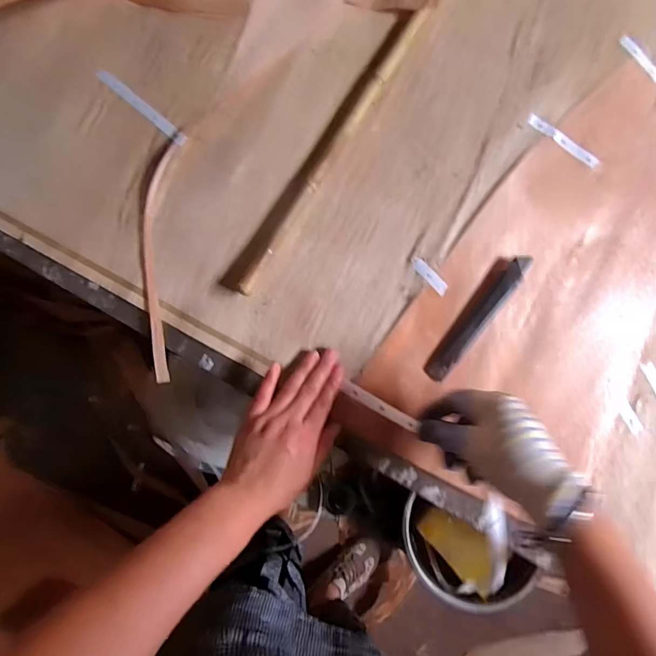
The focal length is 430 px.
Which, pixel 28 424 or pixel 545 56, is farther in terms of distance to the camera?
pixel 28 424

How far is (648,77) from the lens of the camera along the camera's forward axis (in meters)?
0.48

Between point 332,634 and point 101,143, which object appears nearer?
point 101,143

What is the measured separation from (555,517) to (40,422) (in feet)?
5.38

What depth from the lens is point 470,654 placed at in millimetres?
1111

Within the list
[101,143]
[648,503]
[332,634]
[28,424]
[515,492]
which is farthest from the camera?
[28,424]

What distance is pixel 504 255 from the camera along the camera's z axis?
45.0 centimetres

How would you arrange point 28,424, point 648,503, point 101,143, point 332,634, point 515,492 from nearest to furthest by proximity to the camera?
point 515,492 → point 648,503 → point 101,143 → point 332,634 → point 28,424

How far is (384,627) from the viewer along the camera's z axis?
112.3 centimetres

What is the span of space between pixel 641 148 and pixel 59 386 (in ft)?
5.39

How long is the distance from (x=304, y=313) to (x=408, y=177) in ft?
0.62

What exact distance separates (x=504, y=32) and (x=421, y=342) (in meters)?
0.38

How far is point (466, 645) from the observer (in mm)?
1117

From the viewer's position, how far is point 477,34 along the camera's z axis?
19.66 inches

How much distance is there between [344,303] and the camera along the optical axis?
17.97 inches

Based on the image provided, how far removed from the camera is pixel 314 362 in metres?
0.44

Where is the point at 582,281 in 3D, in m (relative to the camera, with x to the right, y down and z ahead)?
(0.267, -0.049, 0.450)

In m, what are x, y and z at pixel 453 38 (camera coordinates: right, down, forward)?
(0.146, -0.336, 0.497)

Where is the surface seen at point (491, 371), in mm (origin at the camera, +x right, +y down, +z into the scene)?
(168, 44, 438)

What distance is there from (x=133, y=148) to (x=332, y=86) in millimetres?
240

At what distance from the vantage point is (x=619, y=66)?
1.590 ft

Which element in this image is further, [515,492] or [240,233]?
[240,233]

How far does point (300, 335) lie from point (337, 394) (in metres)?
0.07
